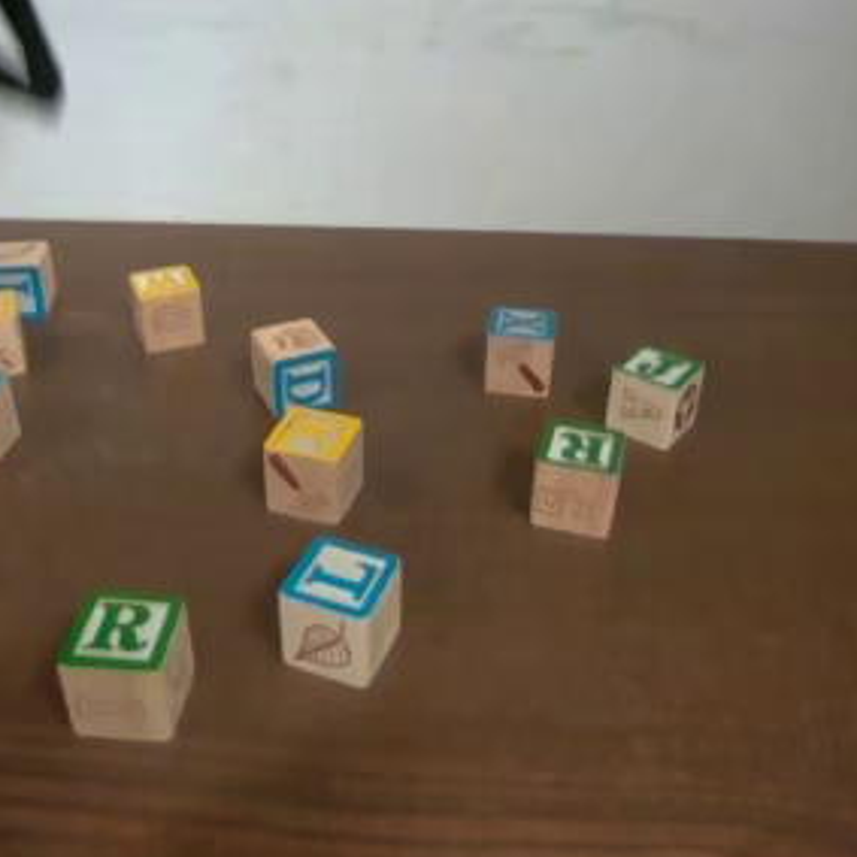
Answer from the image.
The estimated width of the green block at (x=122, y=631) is 30 millimeters.
